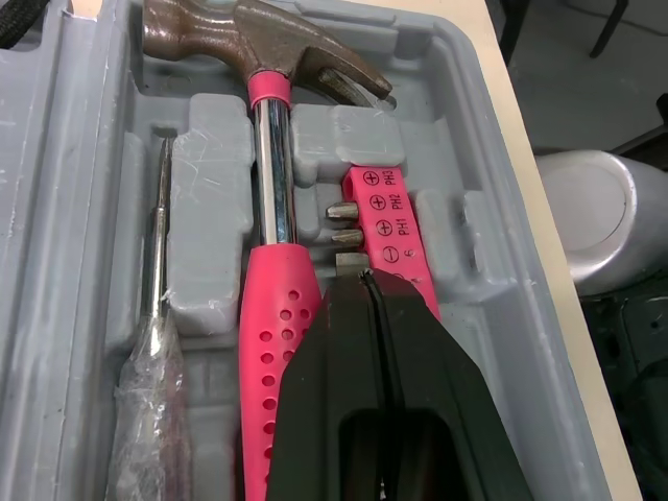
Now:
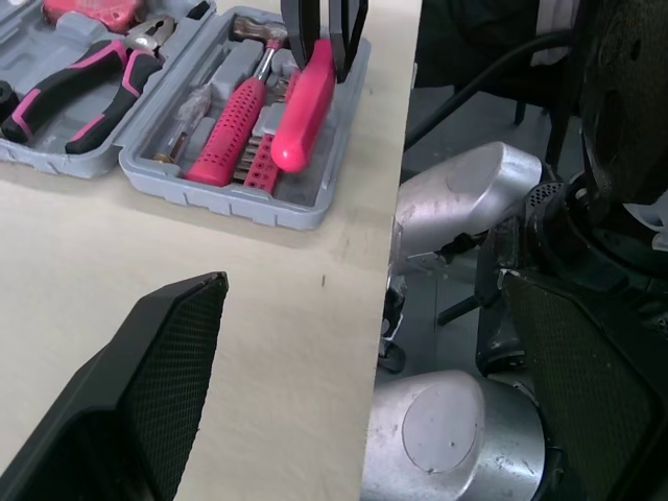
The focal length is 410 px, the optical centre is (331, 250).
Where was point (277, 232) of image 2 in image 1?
out of view
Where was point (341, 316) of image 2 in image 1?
out of view
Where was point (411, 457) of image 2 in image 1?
out of view
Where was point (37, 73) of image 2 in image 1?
out of view
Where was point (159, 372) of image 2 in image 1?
on the gripper
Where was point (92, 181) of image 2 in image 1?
out of view
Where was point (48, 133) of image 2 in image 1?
out of view
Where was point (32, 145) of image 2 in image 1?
out of view
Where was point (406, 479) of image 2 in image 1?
out of view
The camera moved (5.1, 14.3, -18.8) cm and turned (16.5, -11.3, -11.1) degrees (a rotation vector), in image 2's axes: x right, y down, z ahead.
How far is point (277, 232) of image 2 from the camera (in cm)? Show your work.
In image 1: out of view, so can't triangulate
Estimated depth ≈ 23.1 cm
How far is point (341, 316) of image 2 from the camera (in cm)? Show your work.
In image 1: out of view, so can't triangulate
Estimated depth ≈ 20.7 cm
